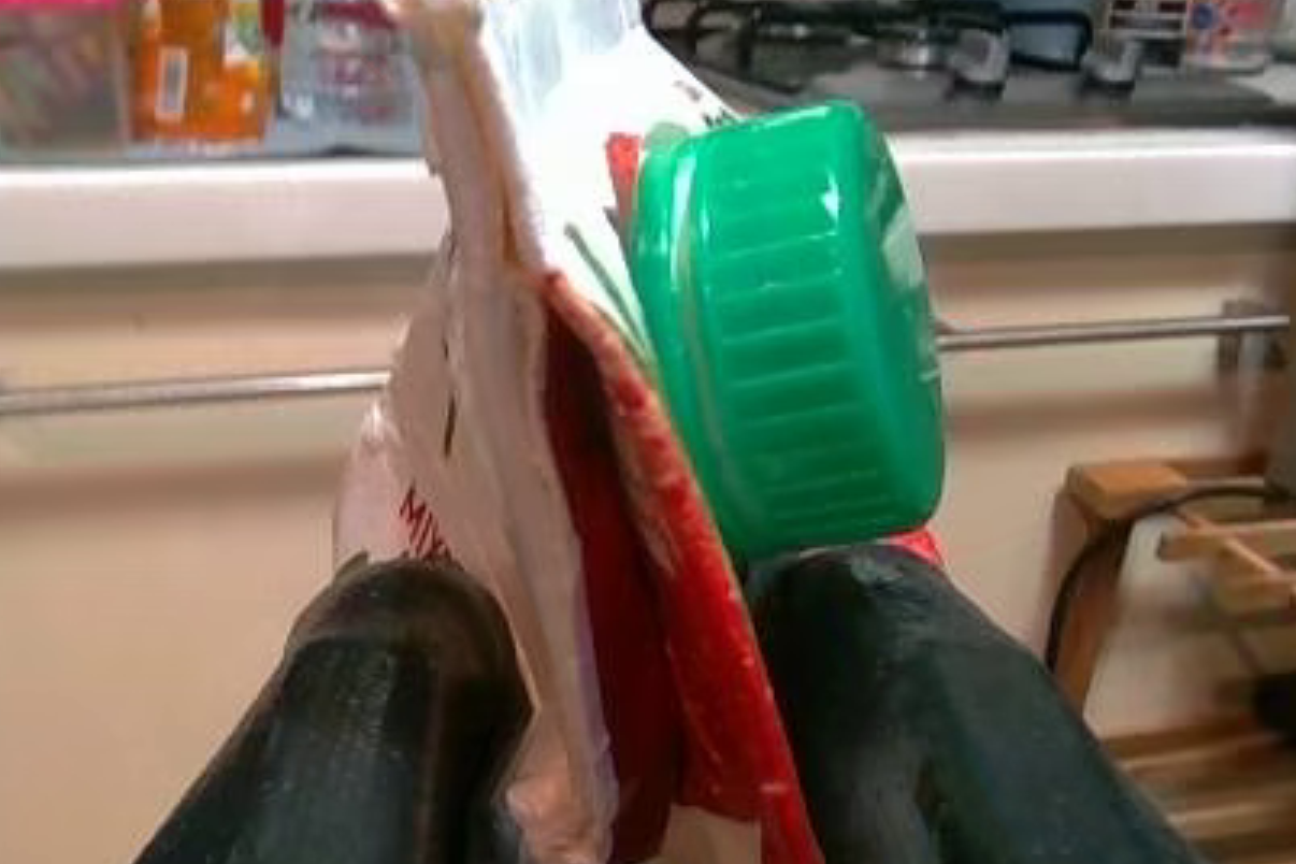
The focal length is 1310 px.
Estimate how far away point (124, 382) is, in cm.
53.3
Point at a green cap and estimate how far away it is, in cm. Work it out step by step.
Position in the image: (778, 265)
Opposite edges: (747, 124), (836, 543)
Apparent size = sqrt((836 - 747)^2 + (543 - 124)^2) = 428 px
True size: about 2.6 cm
Distance = focal length * true size / apparent size = 1310 * 2.6 / 428 = 8.0 cm
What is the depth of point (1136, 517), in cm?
64.6
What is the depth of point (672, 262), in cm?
7.6
